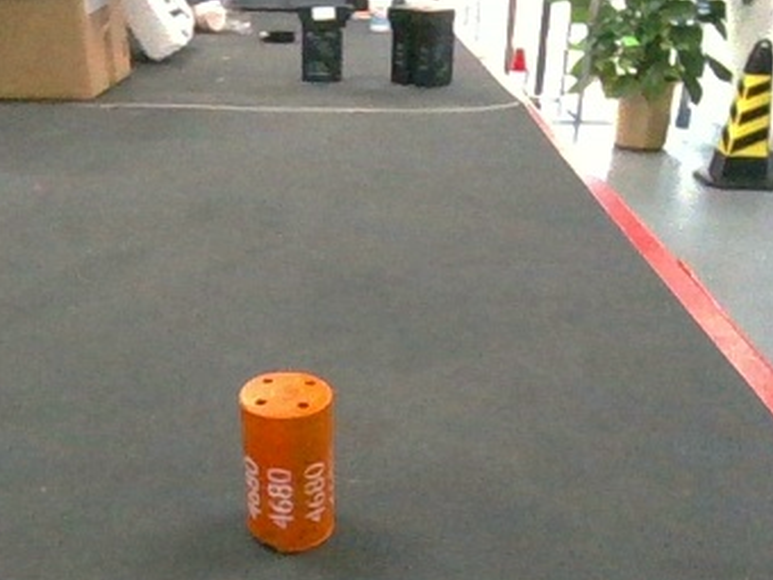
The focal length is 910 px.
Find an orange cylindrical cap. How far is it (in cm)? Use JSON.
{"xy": [285, 408], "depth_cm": 42.1}
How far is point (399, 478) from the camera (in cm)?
51.1
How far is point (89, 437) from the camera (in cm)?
55.2
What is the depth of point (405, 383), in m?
0.620
